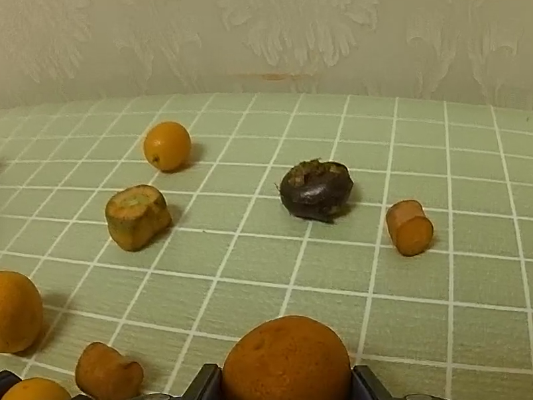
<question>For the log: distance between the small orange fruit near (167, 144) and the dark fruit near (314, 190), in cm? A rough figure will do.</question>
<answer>11 cm.</answer>
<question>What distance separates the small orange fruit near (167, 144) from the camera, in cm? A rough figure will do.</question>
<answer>31 cm.</answer>
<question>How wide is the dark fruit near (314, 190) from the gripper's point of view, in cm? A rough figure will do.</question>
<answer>4 cm.</answer>
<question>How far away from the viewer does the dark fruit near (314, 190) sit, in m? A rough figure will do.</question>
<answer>0.26 m.</answer>
